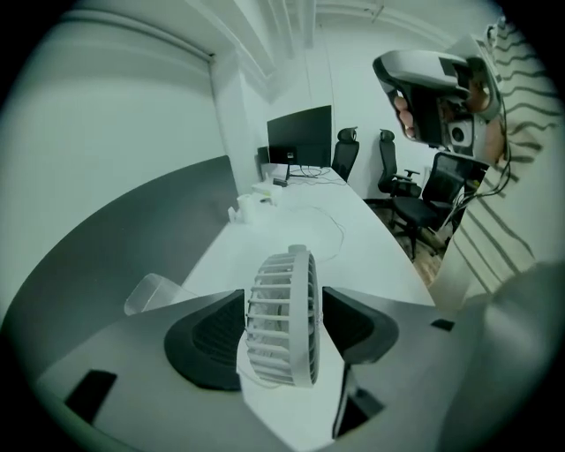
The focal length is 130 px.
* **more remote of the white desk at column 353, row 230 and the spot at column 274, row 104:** the spot at column 274, row 104
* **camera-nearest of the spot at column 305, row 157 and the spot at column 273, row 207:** the spot at column 273, row 207
